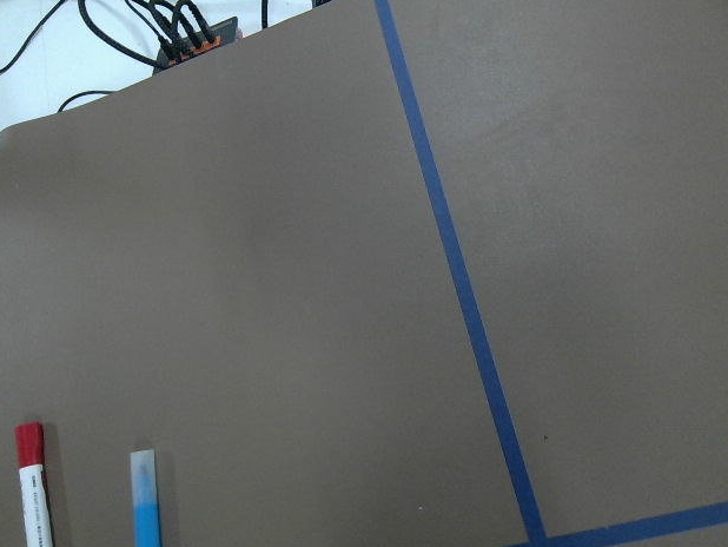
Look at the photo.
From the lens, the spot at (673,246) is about 0.324 metres away.
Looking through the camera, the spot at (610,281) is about 0.328 metres away.
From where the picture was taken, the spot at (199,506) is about 0.362 metres away.
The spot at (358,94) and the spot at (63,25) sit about 0.457 metres from each other.
